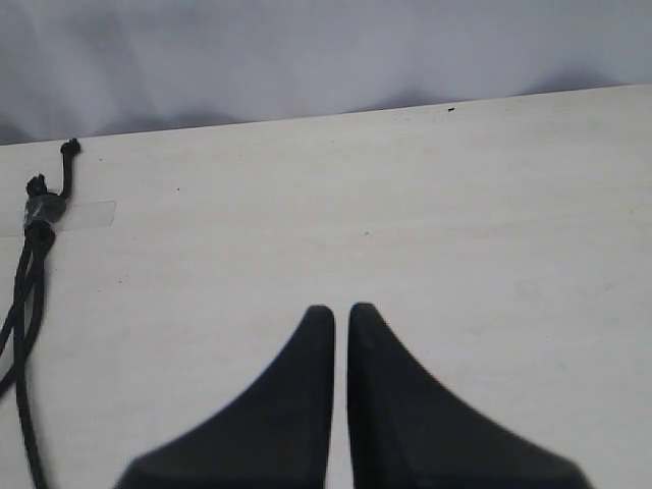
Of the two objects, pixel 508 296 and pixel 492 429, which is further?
pixel 508 296

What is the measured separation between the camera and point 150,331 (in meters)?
0.37

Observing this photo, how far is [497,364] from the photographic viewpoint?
1.087ft

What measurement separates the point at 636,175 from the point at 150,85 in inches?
17.94

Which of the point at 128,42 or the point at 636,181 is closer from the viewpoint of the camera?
the point at 636,181

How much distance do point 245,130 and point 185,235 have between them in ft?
0.47

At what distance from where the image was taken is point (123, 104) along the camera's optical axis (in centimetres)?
51.9

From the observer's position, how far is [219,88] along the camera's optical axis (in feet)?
1.66

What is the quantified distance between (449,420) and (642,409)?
306mm

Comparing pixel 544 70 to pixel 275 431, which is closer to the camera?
pixel 275 431

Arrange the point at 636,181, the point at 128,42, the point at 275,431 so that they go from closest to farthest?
the point at 275,431 < the point at 636,181 < the point at 128,42

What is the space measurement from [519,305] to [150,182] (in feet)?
1.11

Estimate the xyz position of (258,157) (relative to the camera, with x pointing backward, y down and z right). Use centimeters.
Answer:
(-49.0, -6.6, -6.5)

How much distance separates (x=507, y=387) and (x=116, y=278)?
0.987 feet

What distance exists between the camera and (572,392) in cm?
31.5

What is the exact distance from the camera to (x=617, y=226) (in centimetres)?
39.8

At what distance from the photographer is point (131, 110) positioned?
52.6cm

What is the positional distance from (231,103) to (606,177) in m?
0.36

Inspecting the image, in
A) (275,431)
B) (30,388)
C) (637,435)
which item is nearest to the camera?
(275,431)

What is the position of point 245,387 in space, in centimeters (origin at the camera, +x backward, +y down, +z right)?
(-33.5, 10.8, -5.3)

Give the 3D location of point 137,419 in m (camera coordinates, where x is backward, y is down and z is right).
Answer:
(-0.327, 0.125, -0.121)

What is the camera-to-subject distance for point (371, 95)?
51.9cm

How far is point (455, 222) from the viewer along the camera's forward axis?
415mm
